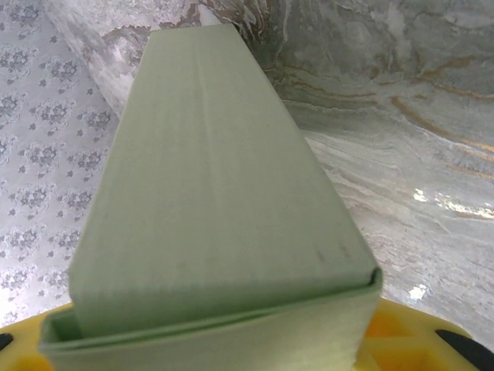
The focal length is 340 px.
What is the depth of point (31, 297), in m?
0.687
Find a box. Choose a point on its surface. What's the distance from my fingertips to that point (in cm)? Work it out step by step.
Where the fingertips would meet: at (222, 294), depth ≈ 9.3 cm
Box: at (218, 183), depth ≈ 6.9 cm
Ahead = object depth - fingertip depth = 6.9 - 9.3 = -2.4 cm
Right of the fingertips ≈ -0.1 cm
Down from the fingertips ≈ -3.2 cm
Total distance = √(ahead² + right² + down²) = √((-2.4)² + (-0.1)² + (-3.2)²) = 4.0 cm
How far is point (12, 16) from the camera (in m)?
0.611
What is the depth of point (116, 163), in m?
0.076
